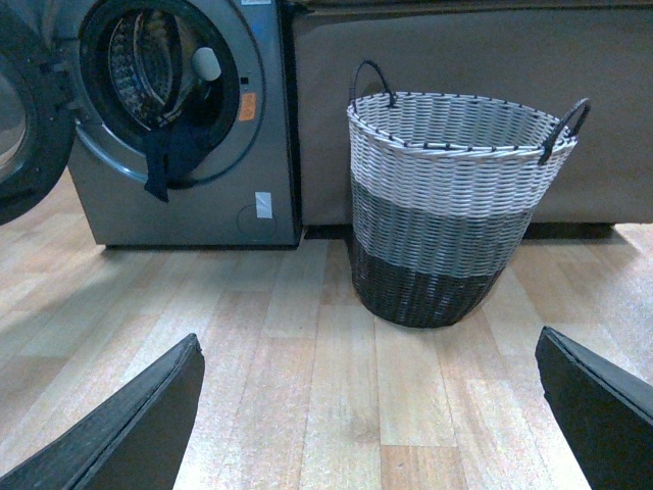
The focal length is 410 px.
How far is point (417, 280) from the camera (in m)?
0.824
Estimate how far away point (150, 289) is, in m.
1.038
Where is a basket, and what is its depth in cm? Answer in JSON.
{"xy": [452, 170], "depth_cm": 68.6}
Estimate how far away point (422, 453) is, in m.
0.651
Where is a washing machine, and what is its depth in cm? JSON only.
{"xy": [114, 74], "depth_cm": 93.5}
